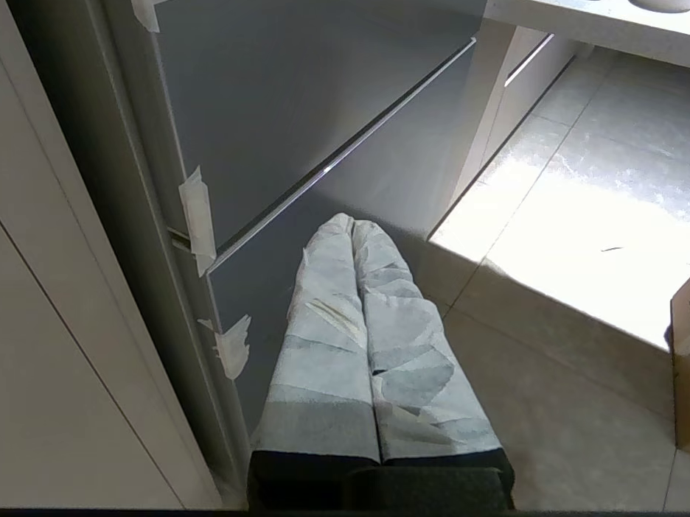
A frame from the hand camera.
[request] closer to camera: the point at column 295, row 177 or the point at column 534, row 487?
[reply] the point at column 295, row 177
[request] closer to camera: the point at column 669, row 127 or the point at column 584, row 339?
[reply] the point at column 584, row 339
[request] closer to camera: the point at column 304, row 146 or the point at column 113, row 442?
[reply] the point at column 304, row 146
